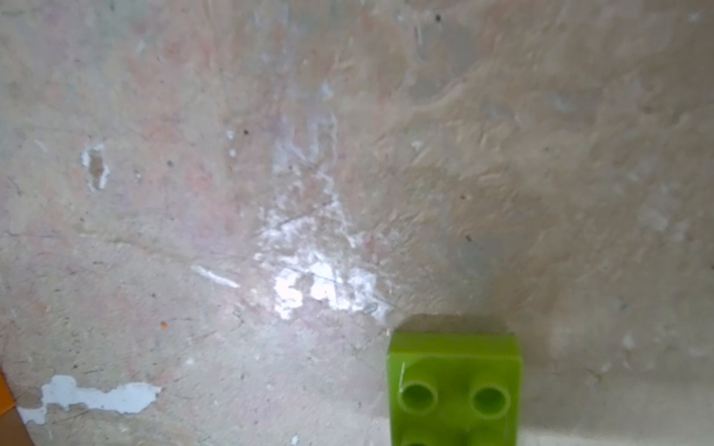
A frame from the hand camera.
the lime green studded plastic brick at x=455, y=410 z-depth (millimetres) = 91
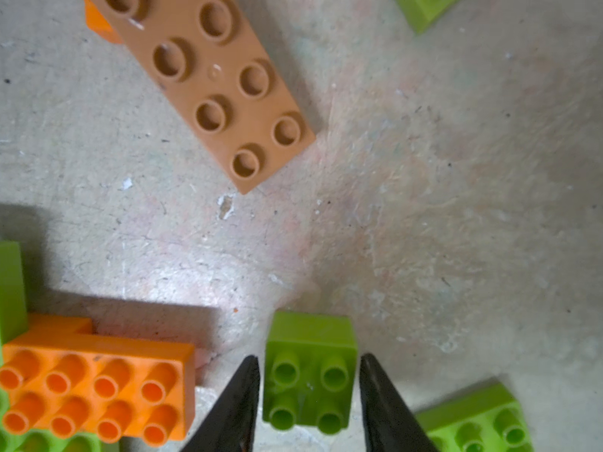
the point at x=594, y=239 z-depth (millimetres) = 96
